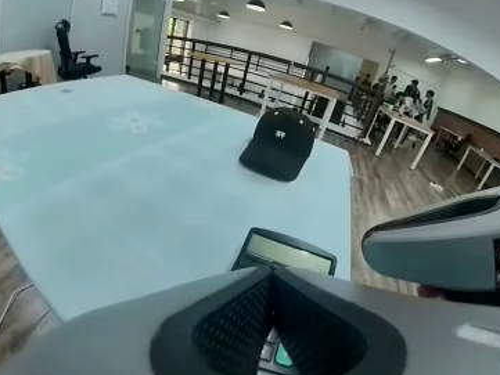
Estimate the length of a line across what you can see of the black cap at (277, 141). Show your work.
Actual size: about 15.0 cm
Edge pixels: (255, 130), (307, 157)
Apparent size = sqrt((307 - 255)^2 + (157 - 130)^2) = 59 px
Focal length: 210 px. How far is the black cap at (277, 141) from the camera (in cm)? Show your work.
Depth = focal length * actual size / apparent size = 210 * 15.0 / 59 = 53.4 cm
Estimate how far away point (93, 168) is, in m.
0.309
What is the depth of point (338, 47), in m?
4.415
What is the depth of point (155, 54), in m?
3.926
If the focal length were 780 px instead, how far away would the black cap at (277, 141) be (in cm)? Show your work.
Depth = focal length * actual size / apparent size = 780 * 15.0 / 59 = 198.3 cm
